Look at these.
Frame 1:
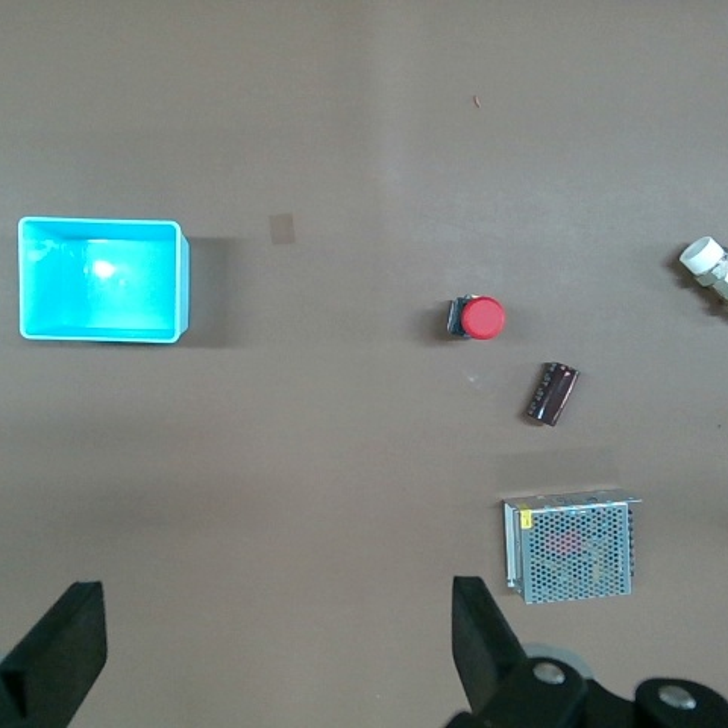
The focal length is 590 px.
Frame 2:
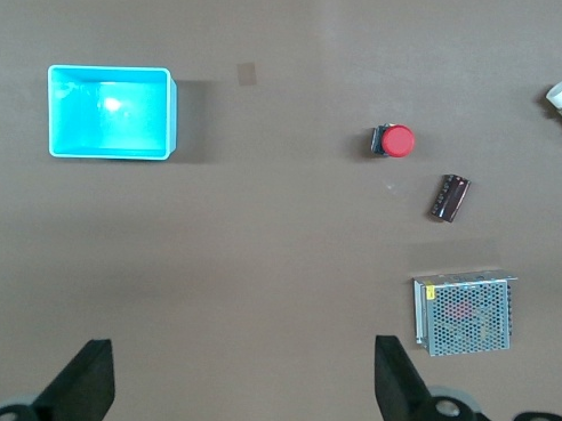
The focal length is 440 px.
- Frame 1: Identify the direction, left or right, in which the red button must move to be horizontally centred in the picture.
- Left.
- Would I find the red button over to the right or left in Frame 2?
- Right.
